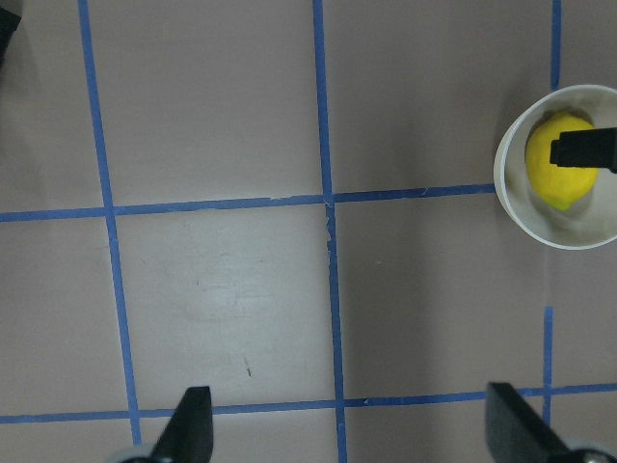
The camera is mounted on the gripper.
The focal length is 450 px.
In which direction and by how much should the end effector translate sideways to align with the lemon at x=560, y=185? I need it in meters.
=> Right 0.225 m
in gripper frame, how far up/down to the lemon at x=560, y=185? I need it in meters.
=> Up 0.072 m
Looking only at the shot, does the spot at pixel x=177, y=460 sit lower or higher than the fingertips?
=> Lower
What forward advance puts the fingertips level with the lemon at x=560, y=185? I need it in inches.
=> 11.0 in
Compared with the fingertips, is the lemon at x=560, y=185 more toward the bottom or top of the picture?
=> Top
